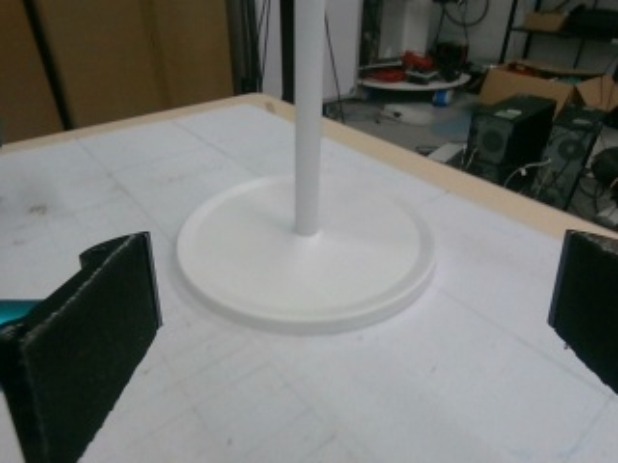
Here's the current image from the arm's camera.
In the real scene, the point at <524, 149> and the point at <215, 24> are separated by 1.43 metres, point to point.
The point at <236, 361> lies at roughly 0.25 metres from the camera.
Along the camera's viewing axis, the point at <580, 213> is 1.56 metres out.
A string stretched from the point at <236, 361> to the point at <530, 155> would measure 1.68 metres.
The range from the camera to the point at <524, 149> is 1.57 metres.
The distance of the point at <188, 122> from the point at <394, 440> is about 0.52 metres.
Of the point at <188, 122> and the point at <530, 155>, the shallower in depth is the point at <188, 122>.
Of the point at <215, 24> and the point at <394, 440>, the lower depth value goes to the point at <394, 440>.
